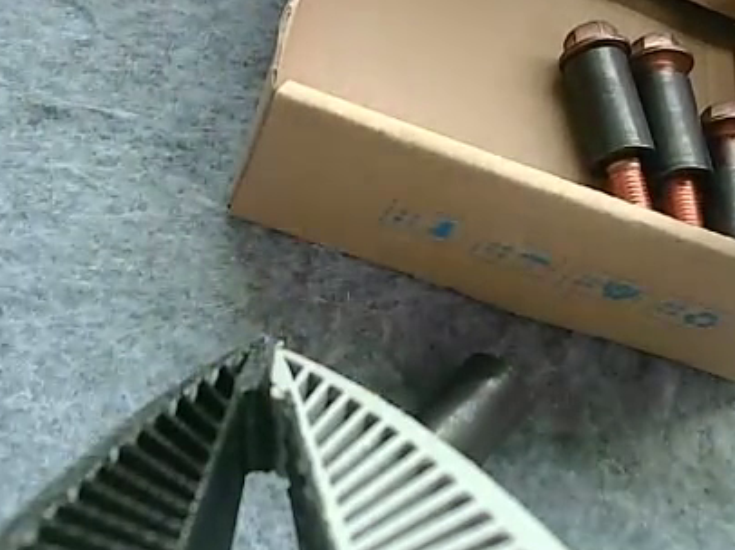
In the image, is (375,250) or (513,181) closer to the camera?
(513,181)

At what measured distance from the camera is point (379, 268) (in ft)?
0.67

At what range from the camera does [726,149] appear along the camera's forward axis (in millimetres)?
242

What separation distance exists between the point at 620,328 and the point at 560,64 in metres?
0.08

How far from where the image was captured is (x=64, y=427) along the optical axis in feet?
0.55

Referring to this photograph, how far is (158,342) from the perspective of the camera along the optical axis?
18.0cm

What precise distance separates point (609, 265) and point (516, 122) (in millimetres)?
67

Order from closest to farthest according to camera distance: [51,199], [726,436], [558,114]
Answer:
[51,199] < [726,436] < [558,114]

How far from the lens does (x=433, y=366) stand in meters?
0.20

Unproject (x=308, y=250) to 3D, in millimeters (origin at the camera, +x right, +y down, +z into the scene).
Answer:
(-15, -6, 201)

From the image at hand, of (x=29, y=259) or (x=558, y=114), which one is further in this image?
(x=558, y=114)

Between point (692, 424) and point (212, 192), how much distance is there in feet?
0.44

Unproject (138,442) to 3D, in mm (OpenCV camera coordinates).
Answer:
(-29, 21, 104)

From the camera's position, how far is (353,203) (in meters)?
0.18

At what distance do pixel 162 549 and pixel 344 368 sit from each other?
0.10 meters

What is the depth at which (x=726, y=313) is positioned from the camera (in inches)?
7.65

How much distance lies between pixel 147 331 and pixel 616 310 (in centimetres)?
11.1

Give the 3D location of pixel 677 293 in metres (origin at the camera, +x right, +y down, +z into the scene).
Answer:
(0.070, 0.004, 0.191)

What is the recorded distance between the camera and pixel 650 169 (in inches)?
9.18

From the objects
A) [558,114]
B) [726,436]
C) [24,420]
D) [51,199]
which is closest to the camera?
[24,420]

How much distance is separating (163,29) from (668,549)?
0.18 metres

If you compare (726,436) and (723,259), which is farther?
(726,436)

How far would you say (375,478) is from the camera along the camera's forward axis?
101 mm
